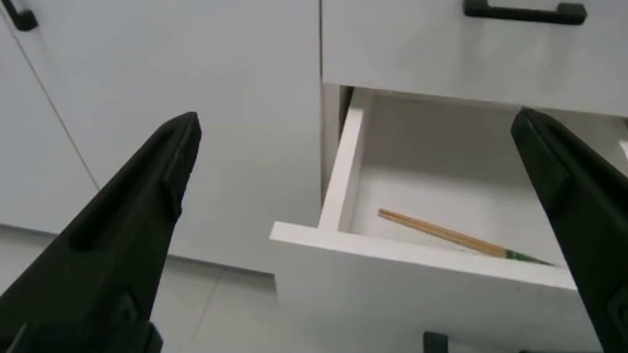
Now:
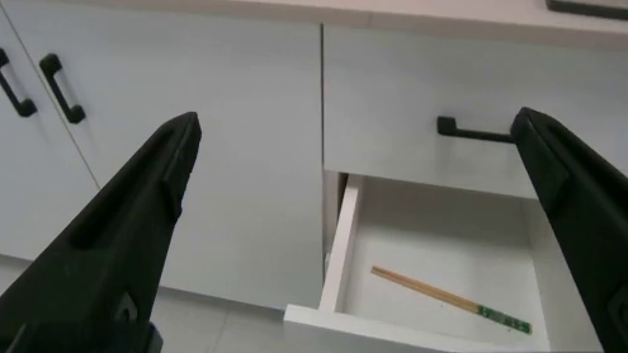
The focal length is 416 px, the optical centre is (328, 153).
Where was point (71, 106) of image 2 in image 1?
[19, 10]
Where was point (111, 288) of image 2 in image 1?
on the gripper
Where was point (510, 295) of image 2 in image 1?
[542, 238]
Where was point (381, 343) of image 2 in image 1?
[397, 264]
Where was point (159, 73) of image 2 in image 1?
out of view
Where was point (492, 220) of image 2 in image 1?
[516, 161]
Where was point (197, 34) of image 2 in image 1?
out of view
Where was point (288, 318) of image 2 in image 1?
[277, 236]
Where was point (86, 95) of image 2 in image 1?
out of view
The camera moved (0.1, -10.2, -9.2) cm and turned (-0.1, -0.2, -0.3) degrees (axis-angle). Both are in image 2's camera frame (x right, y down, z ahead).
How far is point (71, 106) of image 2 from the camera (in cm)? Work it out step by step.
In image 1: (19, 10)
Lens distortion: small
Corrected for the turn = (19, 10) rotated by (0.1, 0.2, 0.3) degrees = (22, 8)
Disparity in y = 8 - 106 = -98 px
Pixels from centre = 8 - 153 = -145 px
Depth = (focal length * move down - pixels from centre * move ahead) / disparity = (416 * (-10.2) - (-145) * (-9.2)) / (-98) = (-4243.2 - 1334) / (-98) = -5577.2 / (-98) = 56.9 cm
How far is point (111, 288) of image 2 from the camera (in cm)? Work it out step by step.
In image 1: it moves with the camera, so can't triangulate
Depth by eye ≈ 7.4 cm
